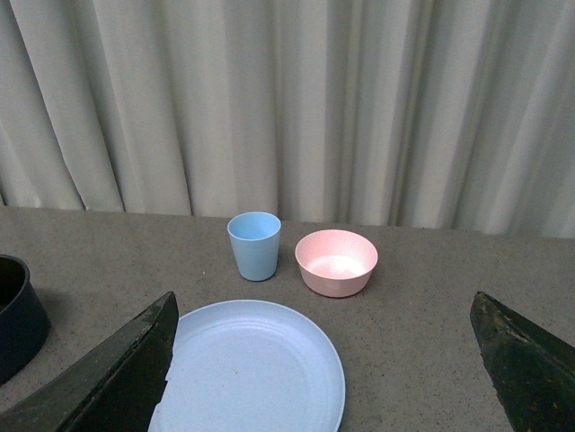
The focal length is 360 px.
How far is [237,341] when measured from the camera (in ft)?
1.414

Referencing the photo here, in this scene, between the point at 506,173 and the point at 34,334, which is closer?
the point at 34,334

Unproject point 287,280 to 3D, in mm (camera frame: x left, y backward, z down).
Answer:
(1, -539, 90)

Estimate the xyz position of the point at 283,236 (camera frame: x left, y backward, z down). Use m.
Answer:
(0.008, -0.645, 0.029)

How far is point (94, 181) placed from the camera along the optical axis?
27.15 inches

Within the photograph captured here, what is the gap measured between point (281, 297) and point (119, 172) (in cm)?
42.6

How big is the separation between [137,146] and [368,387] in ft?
1.761

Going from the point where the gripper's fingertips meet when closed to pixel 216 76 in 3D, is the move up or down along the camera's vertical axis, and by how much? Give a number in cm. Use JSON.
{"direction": "up", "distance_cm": 25.3}

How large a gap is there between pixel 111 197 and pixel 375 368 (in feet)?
1.944

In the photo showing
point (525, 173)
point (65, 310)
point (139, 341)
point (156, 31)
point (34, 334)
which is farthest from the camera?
point (525, 173)

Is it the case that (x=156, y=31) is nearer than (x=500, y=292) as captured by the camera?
No

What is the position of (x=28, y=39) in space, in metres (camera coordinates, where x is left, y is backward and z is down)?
(0.400, -0.547, -0.279)

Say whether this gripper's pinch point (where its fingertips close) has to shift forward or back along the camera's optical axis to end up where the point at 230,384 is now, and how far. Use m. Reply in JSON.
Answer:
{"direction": "forward", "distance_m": 0.282}

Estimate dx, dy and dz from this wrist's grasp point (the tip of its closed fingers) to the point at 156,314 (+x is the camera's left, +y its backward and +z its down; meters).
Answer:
(0.039, 0.015, 0.000)

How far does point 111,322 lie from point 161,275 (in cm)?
10.2

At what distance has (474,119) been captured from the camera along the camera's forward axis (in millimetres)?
589

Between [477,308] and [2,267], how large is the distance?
0.562 m

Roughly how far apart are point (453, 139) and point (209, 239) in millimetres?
449

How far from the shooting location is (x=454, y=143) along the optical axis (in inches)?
23.38

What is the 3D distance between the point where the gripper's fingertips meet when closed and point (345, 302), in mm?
411

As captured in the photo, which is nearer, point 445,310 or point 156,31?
point 445,310

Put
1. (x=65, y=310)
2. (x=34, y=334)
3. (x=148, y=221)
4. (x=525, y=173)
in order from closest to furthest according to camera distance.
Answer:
1. (x=34, y=334)
2. (x=65, y=310)
3. (x=525, y=173)
4. (x=148, y=221)

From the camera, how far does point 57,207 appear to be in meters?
0.743

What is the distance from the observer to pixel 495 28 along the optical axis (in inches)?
20.42

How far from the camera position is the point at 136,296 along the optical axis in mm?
516

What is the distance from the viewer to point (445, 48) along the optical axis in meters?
0.542

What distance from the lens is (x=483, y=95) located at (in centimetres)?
57.5
